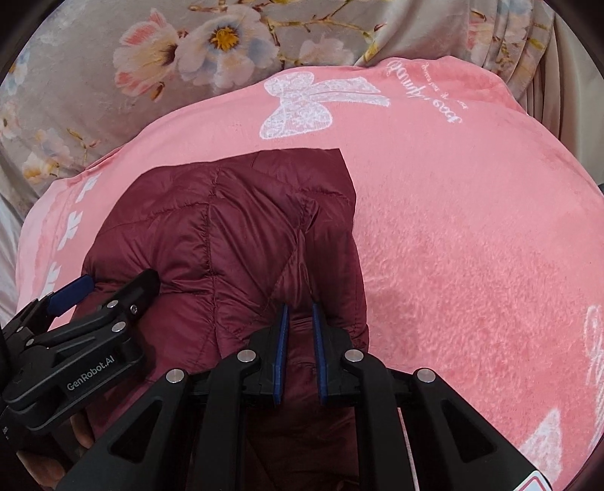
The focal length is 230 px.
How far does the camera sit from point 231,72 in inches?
15.54

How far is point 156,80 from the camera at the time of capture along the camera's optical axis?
1.096 feet

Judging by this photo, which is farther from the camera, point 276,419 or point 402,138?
point 402,138

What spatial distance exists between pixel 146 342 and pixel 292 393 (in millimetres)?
86

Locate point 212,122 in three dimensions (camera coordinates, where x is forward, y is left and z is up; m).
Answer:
(0.348, 0.163, 0.237)

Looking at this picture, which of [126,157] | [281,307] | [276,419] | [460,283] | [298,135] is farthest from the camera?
[126,157]

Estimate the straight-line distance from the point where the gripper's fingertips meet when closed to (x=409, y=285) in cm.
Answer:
7.1

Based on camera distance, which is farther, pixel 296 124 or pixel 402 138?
pixel 296 124

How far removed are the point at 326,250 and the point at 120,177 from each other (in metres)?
0.50

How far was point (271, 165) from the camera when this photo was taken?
14.4cm

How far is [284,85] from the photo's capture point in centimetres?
40.0

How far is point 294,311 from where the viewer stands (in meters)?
0.11

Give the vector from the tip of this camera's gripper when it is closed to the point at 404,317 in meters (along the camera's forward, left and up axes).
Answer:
(0.001, -0.060, -0.002)

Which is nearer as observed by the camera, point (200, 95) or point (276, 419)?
point (276, 419)

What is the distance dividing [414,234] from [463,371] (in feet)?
0.34

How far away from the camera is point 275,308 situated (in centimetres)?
11.4

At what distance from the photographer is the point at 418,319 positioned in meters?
0.13

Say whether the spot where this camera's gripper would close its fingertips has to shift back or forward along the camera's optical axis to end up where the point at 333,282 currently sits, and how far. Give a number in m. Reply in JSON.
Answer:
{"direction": "back", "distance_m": 0.021}

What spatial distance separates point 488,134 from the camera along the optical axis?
0.731 feet

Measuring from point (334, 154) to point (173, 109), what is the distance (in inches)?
20.71

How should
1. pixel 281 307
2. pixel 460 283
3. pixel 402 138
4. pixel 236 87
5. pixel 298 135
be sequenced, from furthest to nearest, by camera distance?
pixel 236 87
pixel 298 135
pixel 402 138
pixel 460 283
pixel 281 307

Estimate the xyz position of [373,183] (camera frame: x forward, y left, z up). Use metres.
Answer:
(0.200, -0.064, 0.065)

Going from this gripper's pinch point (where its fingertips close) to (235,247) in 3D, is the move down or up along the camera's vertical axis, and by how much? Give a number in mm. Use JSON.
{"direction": "up", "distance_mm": 40}

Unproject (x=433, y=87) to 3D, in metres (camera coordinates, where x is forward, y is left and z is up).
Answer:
(0.335, -0.270, 0.347)

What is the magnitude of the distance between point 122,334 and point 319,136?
28.1 cm

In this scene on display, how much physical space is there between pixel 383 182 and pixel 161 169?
0.20 metres

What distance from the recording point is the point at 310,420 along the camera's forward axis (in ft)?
0.28
